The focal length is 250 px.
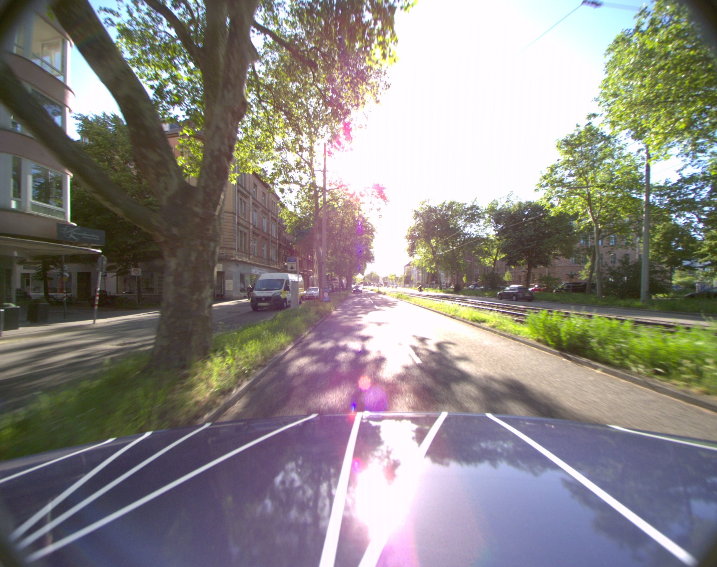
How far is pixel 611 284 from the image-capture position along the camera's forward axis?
2100 cm

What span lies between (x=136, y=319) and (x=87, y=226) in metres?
9.00

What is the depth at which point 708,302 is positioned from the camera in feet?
47.8

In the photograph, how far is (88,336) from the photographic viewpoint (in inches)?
344

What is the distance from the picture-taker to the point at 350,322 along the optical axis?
11.1 m

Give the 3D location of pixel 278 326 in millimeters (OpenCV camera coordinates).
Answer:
(-2886, 1426, 8961)

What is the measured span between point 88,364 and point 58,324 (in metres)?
8.63

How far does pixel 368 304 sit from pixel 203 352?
16.6 meters

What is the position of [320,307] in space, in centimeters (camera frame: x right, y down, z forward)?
(-239, 127, 1517)

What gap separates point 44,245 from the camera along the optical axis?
984 centimetres

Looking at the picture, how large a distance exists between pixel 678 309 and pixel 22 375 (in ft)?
89.8

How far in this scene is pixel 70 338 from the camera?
27.7 feet

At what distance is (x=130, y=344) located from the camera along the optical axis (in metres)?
7.67

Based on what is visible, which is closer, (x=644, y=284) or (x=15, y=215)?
(x=15, y=215)

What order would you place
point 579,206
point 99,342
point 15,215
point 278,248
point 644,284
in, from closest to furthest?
point 99,342 → point 15,215 → point 644,284 → point 579,206 → point 278,248

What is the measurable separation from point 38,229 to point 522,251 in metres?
42.1

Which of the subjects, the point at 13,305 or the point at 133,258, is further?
the point at 133,258

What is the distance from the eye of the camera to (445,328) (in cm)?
915

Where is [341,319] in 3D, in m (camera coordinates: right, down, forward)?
(-0.88, 1.62, 12.16)

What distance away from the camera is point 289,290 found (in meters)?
15.9

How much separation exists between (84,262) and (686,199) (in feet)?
166

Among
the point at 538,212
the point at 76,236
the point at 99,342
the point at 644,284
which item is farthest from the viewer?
the point at 538,212

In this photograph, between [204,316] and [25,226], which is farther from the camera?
[25,226]
